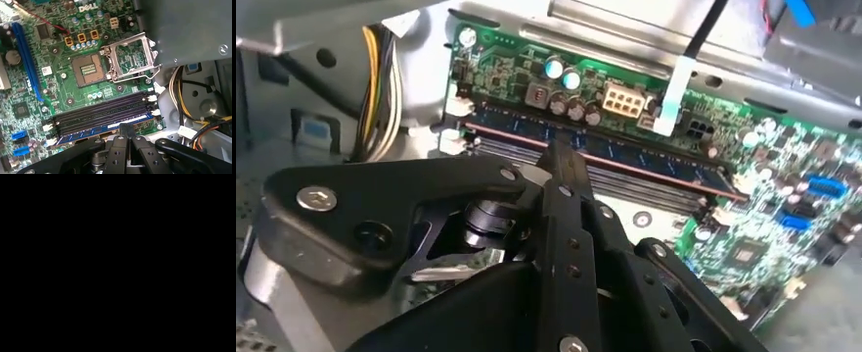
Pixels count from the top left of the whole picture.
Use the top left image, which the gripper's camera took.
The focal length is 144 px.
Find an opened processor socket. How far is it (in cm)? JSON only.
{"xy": [87, 69], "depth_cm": 20.6}
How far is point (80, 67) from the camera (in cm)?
20.5
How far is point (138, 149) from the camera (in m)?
0.10
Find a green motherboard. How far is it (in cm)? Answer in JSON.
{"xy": [119, 54], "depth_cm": 20.7}
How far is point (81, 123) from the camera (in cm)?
20.7
